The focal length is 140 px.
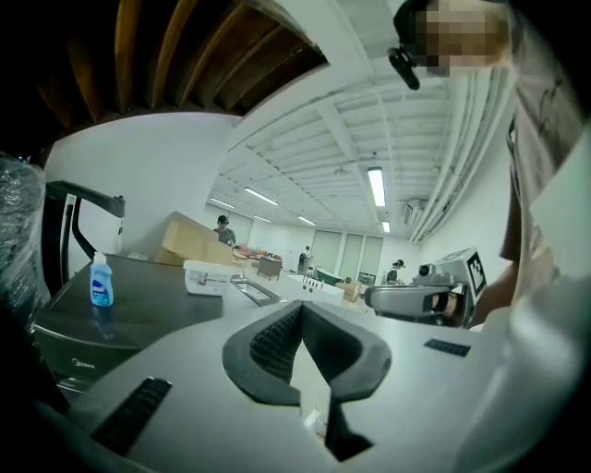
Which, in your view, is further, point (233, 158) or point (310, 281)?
point (310, 281)

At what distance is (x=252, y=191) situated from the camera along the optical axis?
357.5 centimetres

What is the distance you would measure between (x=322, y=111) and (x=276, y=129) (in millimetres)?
908

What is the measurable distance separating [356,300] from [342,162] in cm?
421.3

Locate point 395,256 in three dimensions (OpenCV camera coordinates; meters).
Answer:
(3.402, 0.765, 4.235)

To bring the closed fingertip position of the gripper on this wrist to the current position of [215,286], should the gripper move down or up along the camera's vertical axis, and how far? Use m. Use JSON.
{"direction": "down", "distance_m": 0.119}

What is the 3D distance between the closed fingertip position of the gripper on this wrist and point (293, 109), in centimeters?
166.3

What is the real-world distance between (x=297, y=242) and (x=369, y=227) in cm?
267.5

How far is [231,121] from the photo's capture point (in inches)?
55.85

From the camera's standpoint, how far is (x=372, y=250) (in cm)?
470.8

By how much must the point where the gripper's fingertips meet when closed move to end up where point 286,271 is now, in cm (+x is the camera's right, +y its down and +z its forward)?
(-42.8, 131.7, 495.3)

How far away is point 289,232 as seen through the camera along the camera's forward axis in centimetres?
529.1

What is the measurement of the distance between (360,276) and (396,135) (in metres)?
4.50

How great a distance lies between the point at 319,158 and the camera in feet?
7.16

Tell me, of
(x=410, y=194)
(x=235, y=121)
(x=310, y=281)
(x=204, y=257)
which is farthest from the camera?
(x=310, y=281)

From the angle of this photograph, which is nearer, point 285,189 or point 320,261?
point 285,189

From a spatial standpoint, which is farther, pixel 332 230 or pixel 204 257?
pixel 332 230

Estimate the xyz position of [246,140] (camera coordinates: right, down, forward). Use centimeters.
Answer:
(-75.2, -135.9, 172.3)

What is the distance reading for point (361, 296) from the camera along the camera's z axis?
4.55 m

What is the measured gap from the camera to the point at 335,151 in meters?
1.93

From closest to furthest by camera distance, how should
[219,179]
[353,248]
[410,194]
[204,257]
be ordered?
[204,257]
[410,194]
[219,179]
[353,248]

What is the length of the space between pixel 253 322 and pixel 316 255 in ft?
16.77

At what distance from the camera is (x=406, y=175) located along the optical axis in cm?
182.5

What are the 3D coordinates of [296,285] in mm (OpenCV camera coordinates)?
(-29, 1318, 3424)

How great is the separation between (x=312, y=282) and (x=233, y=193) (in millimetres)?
3821

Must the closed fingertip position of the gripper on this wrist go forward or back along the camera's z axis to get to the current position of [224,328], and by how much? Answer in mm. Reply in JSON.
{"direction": "back", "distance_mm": 46}

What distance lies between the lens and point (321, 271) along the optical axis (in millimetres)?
4886
